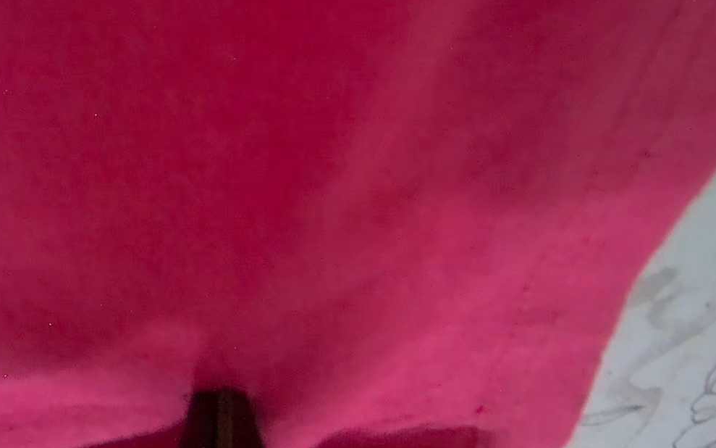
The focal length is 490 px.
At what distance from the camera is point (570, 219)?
10.4 centimetres

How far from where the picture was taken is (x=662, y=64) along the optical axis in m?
0.09

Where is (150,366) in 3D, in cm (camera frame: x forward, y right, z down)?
(8.6, -3.7, 2.4)

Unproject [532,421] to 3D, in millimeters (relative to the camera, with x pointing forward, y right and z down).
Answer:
(142, 39, 43)

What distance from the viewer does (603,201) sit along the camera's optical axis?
104 millimetres

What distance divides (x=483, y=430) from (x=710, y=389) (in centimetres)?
6.9

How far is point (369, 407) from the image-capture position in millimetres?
117

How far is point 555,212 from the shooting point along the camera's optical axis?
0.10m

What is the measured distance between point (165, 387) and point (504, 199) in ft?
0.23

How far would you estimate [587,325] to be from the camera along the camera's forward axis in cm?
12.6

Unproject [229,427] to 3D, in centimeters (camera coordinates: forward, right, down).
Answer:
(8.5, -2.2, 3.2)

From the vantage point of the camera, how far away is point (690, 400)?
0.17 metres

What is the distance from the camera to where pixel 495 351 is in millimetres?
119

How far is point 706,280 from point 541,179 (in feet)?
0.20

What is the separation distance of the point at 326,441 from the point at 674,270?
0.268 ft

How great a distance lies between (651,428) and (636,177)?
9.4 centimetres

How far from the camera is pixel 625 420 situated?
163 mm
